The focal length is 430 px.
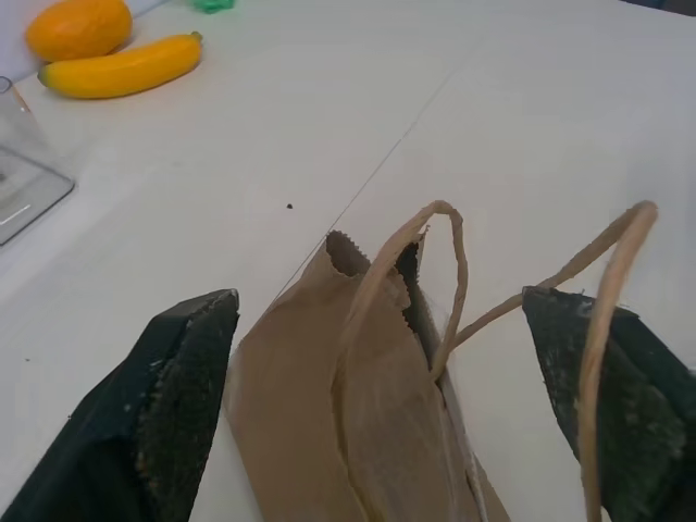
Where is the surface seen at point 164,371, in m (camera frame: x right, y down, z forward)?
(-0.027, 0.016, 0.064)

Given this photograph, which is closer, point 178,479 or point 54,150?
point 178,479

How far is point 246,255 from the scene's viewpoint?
327 millimetres

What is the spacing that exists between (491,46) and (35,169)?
496mm

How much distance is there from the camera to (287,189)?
1.211ft

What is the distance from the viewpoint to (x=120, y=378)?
0.063m

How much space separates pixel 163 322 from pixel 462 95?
0.452m

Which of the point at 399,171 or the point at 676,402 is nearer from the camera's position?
the point at 676,402

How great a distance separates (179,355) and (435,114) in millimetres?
419

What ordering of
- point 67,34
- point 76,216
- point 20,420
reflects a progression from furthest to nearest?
point 67,34, point 76,216, point 20,420

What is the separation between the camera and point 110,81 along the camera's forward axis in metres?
0.428

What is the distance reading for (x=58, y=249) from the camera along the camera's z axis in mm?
324

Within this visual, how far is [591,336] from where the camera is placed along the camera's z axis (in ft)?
0.231

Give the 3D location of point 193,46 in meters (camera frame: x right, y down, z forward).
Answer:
(-0.168, -0.234, 0.465)

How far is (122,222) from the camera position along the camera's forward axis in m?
0.342

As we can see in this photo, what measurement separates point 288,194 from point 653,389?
329mm

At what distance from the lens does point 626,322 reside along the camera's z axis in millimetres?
70

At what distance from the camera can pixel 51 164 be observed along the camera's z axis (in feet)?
1.207

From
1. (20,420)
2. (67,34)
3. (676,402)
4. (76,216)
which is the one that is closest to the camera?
(676,402)

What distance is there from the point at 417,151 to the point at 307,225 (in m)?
0.134

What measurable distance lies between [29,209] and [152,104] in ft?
0.532

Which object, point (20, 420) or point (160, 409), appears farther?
point (20, 420)

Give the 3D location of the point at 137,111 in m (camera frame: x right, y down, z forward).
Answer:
(-0.211, -0.151, 0.430)
